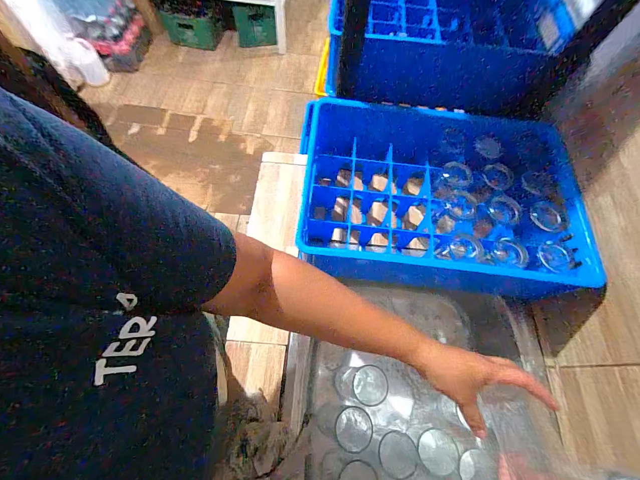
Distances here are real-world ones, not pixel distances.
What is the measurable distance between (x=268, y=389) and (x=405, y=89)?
817 millimetres

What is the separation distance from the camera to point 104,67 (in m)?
1.895

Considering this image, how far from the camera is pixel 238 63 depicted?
7.041 feet

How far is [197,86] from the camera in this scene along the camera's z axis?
6.575 ft

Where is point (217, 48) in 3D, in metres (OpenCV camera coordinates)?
(-0.748, -1.387, 2.129)

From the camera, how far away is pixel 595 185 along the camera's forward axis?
49.4 cm

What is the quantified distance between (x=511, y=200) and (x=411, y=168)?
0.194 meters

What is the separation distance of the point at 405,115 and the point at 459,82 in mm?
360

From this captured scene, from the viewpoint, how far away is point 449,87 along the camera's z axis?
2.738 feet

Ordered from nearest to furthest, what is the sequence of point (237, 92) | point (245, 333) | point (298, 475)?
point (298, 475)
point (245, 333)
point (237, 92)

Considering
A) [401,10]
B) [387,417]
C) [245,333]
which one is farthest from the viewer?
[401,10]

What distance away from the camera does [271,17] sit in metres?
2.100

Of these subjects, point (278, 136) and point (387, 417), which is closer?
point (387, 417)

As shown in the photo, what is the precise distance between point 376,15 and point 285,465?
0.942m

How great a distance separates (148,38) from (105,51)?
28.2 cm

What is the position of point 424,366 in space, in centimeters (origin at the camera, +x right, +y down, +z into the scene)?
(12.2, 14.8, 34.2)

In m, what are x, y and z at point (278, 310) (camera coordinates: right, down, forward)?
(-0.049, 0.083, 0.349)

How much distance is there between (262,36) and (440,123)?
2266 millimetres

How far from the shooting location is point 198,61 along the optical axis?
6.832 ft

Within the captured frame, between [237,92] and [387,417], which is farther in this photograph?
[237,92]

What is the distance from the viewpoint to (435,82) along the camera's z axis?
0.828m

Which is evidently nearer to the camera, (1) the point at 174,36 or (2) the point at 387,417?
(2) the point at 387,417

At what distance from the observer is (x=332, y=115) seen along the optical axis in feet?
1.959
